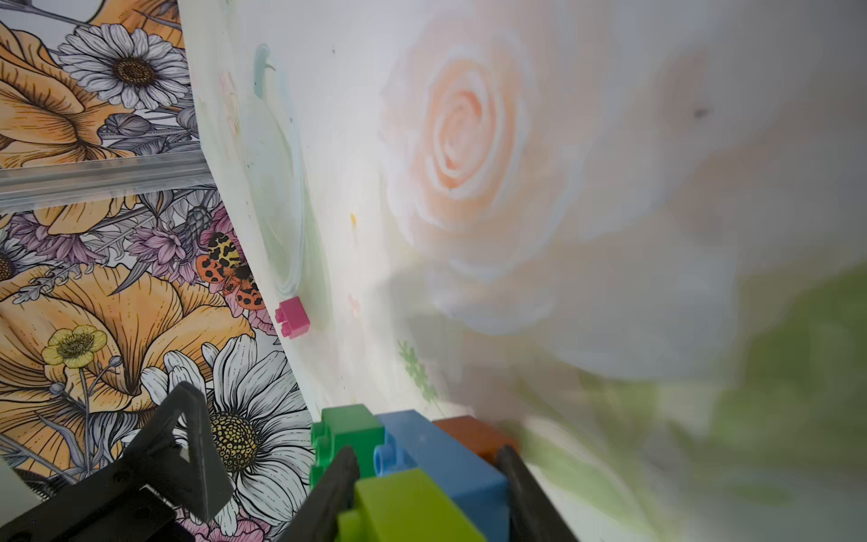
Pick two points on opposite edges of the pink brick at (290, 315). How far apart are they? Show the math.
Physical size: about 3.7 cm
Opposite edges: (284, 300), (299, 335)
Size in the image = sqrt((299 - 284)^2 + (335 - 300)^2) = 38 px
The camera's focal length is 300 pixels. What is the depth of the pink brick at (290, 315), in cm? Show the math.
Depth = focal length * physical size / size in the image = 300 * 3.7 / 38 = 29.2 cm
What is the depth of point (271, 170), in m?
0.251
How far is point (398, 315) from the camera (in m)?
0.161
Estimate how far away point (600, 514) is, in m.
0.098
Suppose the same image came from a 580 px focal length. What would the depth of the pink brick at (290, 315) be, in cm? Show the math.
Depth = focal length * physical size / size in the image = 580 * 3.7 / 38 = 56.5 cm
